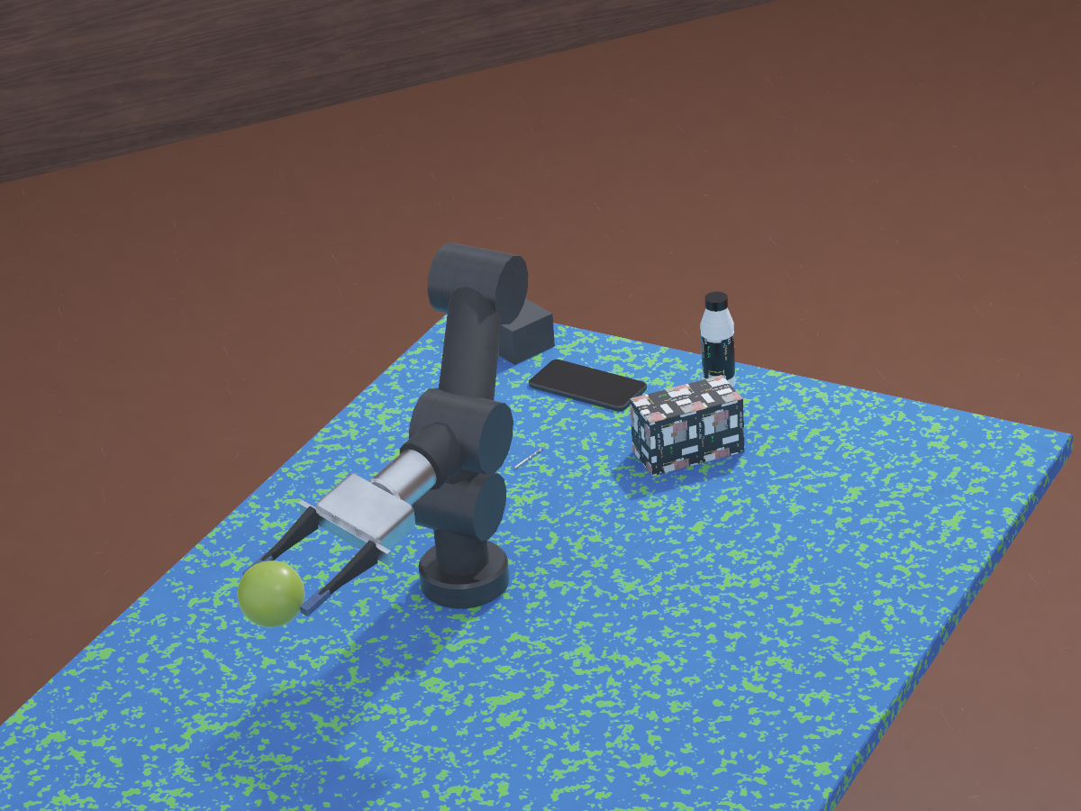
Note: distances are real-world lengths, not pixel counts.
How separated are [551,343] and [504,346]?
7.0 cm

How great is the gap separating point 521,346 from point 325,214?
1.94m

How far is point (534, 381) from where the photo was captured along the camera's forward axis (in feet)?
12.01

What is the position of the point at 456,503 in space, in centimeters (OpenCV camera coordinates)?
(-9.8, 11.3, 317.5)

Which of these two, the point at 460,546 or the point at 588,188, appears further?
the point at 588,188

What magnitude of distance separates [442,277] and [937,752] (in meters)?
1.29

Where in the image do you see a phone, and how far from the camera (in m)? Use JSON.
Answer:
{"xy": [587, 385], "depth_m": 3.643}

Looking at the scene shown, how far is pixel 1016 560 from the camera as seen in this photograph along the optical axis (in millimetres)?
4400

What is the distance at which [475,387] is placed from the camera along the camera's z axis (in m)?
3.05

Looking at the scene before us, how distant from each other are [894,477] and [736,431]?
0.21 m

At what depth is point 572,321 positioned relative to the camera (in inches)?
202.52

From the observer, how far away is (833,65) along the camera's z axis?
603.6 centimetres

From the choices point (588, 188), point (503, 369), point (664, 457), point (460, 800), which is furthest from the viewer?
point (588, 188)

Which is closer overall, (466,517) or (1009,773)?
(466,517)

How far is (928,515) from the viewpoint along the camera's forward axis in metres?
3.35

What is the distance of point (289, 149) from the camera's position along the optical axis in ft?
19.18

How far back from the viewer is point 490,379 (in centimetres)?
306.8

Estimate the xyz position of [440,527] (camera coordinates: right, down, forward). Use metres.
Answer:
(-0.117, 0.143, 3.205)
